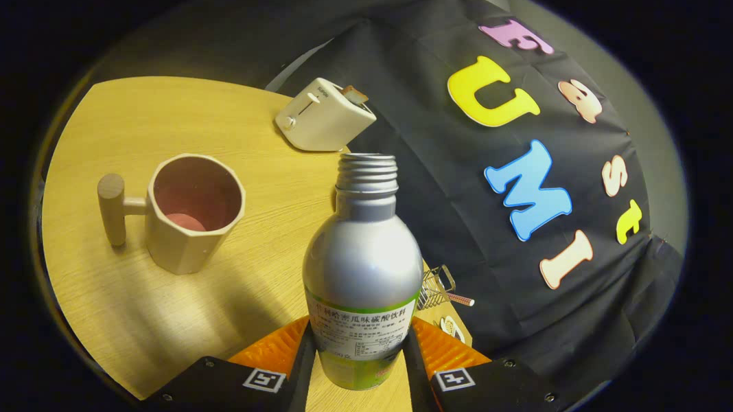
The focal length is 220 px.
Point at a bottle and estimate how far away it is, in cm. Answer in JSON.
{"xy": [364, 263], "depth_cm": 8.7}
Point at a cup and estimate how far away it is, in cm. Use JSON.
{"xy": [190, 206], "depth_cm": 19.3}
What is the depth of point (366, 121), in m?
0.51
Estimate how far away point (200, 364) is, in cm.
6.0
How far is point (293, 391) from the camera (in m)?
0.06
